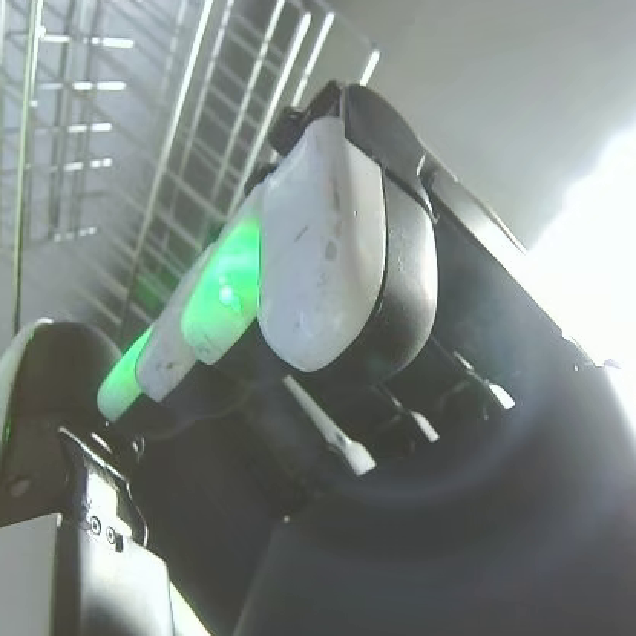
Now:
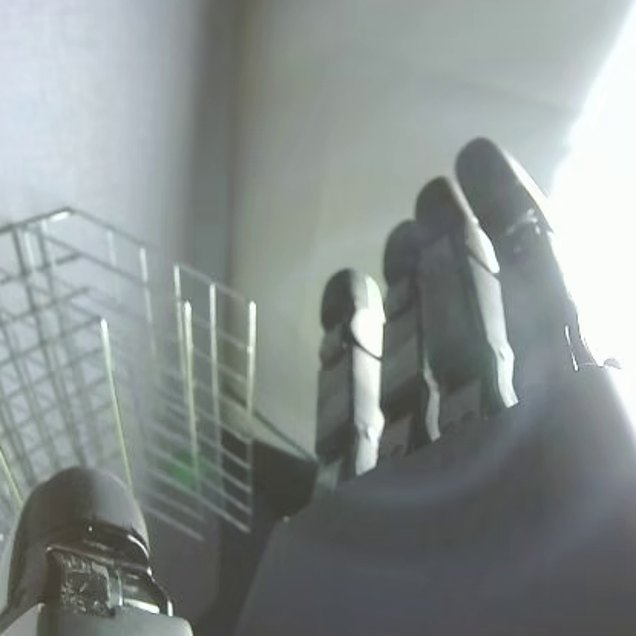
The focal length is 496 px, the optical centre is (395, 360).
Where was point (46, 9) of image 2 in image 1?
out of view
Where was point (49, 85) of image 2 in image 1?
out of view
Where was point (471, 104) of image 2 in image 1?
out of view
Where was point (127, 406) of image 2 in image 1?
[121, 179]
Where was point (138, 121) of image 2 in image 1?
out of view
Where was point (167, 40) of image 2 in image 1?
out of view
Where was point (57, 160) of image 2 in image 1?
out of view
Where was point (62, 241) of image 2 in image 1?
out of view
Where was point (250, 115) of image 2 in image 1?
out of view
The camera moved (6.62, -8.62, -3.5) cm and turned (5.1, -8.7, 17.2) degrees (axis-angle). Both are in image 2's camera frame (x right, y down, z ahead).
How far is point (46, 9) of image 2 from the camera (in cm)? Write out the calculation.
Match in image 1: out of view, so can't triangulate
Estimated depth ≈ 25.4 cm
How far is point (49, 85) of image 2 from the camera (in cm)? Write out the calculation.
Match in image 1: out of view, so can't triangulate
Estimated depth ≈ 27.3 cm
